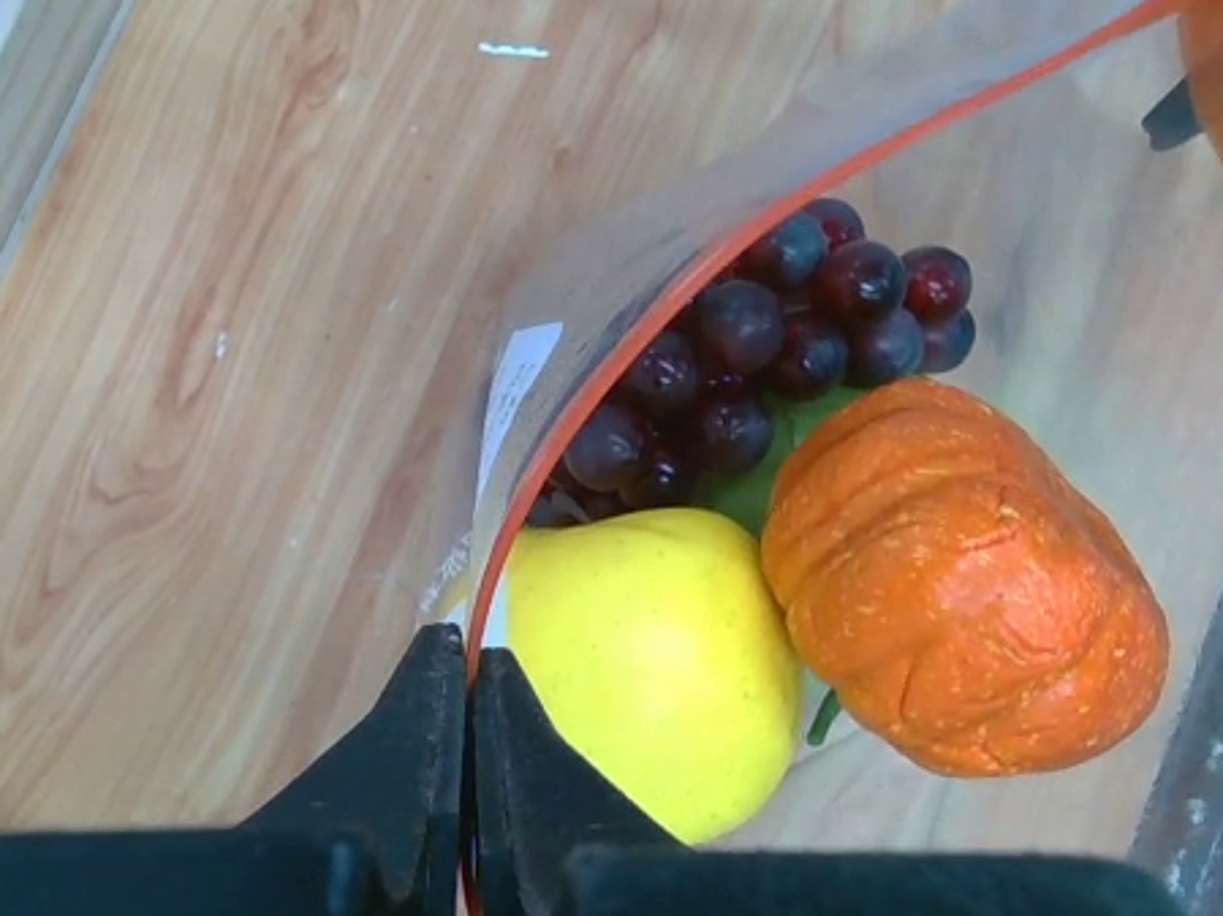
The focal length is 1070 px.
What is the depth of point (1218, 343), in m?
0.354
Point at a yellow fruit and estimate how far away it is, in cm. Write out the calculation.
Pixel: (648, 637)
Endpoints: (606, 522), (717, 832)
Size in pixels = √((717 − 606)² + (832 − 522)²) = 329 px
Real size ≈ 6.5 cm
Depth = focal length × real size ÷ size in pixels = 1070 × 6.5 ÷ 329 = 21.1 cm
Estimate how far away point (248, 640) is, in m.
0.380
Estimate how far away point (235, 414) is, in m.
0.392
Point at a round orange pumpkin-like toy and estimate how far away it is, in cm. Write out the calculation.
Pixel: (979, 618)
Endpoints: (810, 436), (1103, 749)
Size in pixels = √((1103 − 810)² + (749 − 436)²) = 429 px
Real size ≈ 7.5 cm
Depth = focal length × real size ÷ size in pixels = 1070 × 7.5 ÷ 429 = 18.7 cm
